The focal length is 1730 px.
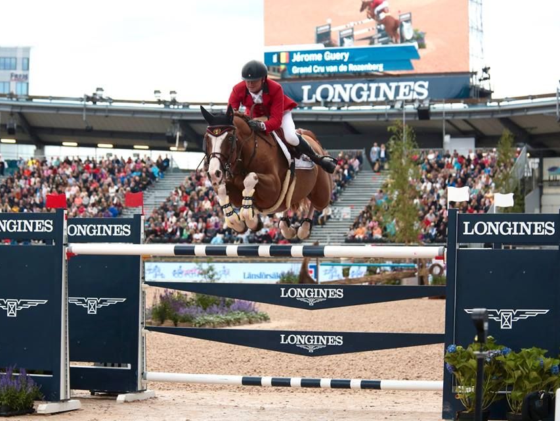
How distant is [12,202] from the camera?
66.8 metres

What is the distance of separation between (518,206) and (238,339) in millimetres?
43458

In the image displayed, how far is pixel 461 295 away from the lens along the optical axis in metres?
13.6

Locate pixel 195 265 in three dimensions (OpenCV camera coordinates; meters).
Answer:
(-2.37, 1.55, 48.89)

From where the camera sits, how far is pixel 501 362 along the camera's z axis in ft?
42.1

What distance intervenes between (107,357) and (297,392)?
2.69 meters

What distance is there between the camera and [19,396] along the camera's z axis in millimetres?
14558

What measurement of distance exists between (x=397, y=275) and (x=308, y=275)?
216 inches

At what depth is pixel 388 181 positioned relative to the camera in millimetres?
57209

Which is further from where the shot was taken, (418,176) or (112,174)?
(112,174)

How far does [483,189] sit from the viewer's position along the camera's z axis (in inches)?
2237

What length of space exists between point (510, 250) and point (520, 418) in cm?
145

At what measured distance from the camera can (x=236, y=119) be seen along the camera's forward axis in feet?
48.6

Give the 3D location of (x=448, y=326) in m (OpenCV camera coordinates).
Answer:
(1.32, 0.91, 13.61)

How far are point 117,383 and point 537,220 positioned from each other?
4953 mm

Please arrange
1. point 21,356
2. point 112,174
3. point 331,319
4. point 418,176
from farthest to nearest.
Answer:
point 112,174 > point 418,176 > point 331,319 > point 21,356

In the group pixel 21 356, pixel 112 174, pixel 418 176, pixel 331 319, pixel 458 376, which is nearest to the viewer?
pixel 458 376

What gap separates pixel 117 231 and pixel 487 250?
4432 mm

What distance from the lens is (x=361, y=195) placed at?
2475 inches

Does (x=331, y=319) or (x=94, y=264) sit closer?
(x=94, y=264)

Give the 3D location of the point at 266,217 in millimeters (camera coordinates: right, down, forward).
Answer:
(-464, 232, 58373)

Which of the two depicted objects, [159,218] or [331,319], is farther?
[159,218]

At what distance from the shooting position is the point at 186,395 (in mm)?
17432
